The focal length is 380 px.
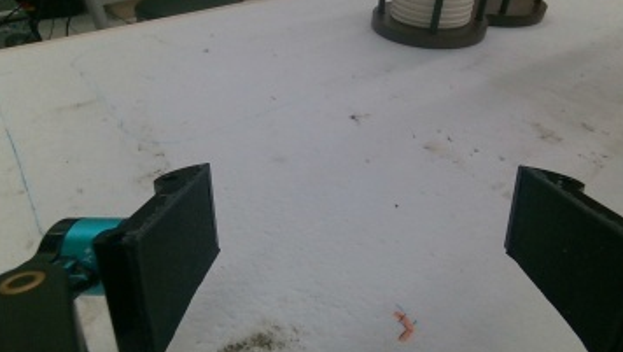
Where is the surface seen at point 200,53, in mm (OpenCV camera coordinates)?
(-92, -102, 321)

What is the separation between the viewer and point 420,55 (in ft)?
1.042

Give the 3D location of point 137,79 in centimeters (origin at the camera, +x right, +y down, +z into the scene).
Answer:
(-12.7, -7.0, 28.3)

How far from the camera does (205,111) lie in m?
0.248

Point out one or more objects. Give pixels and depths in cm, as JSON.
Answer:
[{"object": "small orange scrap", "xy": [405, 323], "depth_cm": 13.2}]

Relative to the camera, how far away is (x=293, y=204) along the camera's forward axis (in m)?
0.180

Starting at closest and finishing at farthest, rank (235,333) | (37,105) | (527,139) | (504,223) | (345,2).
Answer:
(235,333), (504,223), (527,139), (37,105), (345,2)

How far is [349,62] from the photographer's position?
30.7 cm

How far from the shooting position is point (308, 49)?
1.069 ft

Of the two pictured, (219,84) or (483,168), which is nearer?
(483,168)

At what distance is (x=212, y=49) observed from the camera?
0.325m

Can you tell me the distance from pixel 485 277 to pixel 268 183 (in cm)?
10.8

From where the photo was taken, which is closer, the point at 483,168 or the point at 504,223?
the point at 504,223

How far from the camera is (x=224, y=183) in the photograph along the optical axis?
7.57 inches

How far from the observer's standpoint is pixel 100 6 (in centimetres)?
146.0

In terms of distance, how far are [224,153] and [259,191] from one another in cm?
3.9

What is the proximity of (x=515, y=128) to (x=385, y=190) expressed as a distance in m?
0.106

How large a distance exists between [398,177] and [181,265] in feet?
0.455
